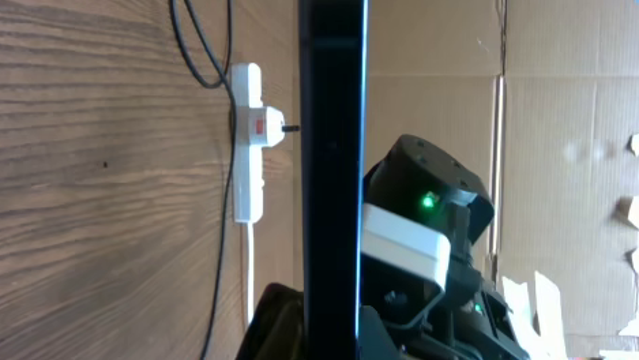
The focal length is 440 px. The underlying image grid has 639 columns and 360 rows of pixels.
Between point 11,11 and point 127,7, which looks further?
point 127,7

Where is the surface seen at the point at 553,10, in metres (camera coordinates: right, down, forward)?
(0.485, -0.351, 0.880)

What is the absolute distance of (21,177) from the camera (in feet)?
0.780

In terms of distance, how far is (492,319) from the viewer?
0.969 feet

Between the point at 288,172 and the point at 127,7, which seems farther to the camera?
the point at 288,172

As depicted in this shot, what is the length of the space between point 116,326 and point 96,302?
0.117 feet

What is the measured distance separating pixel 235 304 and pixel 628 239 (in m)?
0.831

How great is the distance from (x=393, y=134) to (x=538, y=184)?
0.329 meters

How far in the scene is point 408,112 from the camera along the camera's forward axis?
0.942m

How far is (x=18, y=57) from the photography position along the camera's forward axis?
0.233 meters

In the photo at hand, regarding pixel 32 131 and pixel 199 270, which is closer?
pixel 32 131

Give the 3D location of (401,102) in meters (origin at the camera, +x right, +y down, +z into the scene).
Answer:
(0.176, -0.166, 0.942)

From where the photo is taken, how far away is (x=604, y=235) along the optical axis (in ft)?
3.001

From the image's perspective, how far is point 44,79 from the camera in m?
0.251

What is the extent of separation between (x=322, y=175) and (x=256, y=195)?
1.767 feet

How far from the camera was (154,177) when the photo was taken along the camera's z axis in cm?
37.6

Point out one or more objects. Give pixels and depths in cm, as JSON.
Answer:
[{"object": "phone", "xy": [335, 126], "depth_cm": 6.4}, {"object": "socket", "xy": [247, 145], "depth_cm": 56.6}]

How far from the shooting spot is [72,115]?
10.87 inches
